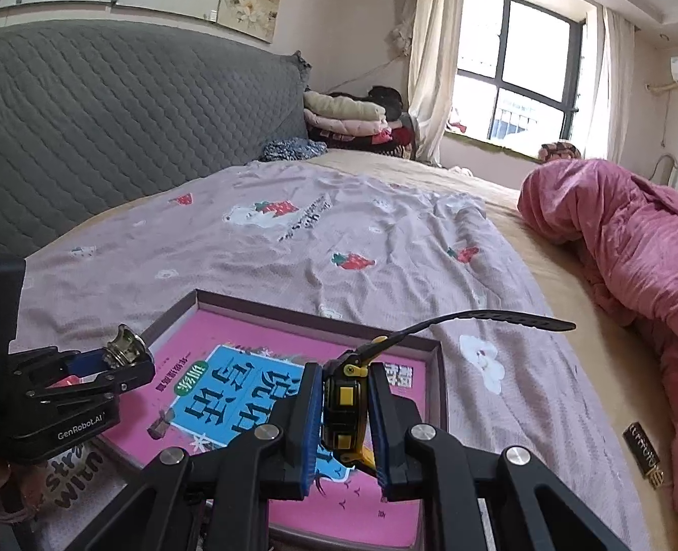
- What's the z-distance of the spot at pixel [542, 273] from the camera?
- ~24.0 inches
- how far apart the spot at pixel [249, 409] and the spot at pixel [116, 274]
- ~13.2 inches
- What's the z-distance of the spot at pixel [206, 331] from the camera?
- ~13.4 inches
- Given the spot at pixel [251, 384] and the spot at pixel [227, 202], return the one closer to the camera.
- the spot at pixel [251, 384]
